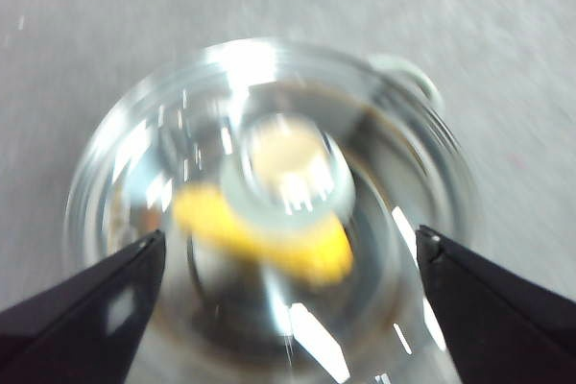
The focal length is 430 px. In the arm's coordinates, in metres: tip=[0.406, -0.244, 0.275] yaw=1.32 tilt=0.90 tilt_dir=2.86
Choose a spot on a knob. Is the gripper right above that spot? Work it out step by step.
Knob: at (286, 175)
Spot straight below the gripper: (282, 340)
Gap right in the image ≈ 0.000 m
Gap up in the image ≈ 0.055 m
Image right, in the arm's axes = (cos(yaw), sin(yaw)) = (cos(1.32), sin(1.32)) = (0.248, 0.969)
Image up, in the arm's axes = (-sin(yaw), cos(yaw)) = (-0.969, 0.248)
Move = gap right · image right + gap up · image up = 0.000 · (0.248, 0.969) + 0.055 · (-0.969, 0.248) = (-0.053, 0.014) m
New position = tip + move = (0.406, -0.244) + (-0.053, 0.014) = (0.353, -0.230) m
Distance to move = √((-0.053)² + 0.014²) = 0.055 m
Lined up (within 0.02 m)? 0.055 ≥ 0.02, so no
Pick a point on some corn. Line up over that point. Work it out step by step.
Corn: at (266, 235)
Spot straight below the gripper: (282, 340)
Gap right in the image ≈ -0.010 m
Gap up in the image ≈ 0.036 m
Image right, in the arm's axes = (cos(yaw), sin(yaw)) = (cos(1.32), sin(1.32)) = (0.248, 0.969)
Image up, in the arm's axes = (-sin(yaw), cos(yaw)) = (-0.969, 0.248)
Move = gap right · image right + gap up · image up = -0.010 · (0.248, 0.969) + 0.036 · (-0.969, 0.248) = (-0.037, -0.001) m
New position = tip + move = (0.406, -0.244) + (-0.037, -0.001) = (0.369, -0.245) m
Distance to move = √((-0.037)² + (-0.001)²) = 0.037 m
Lined up before the move (within 0.02 m)? 0.037 ≥ 0.02, so no
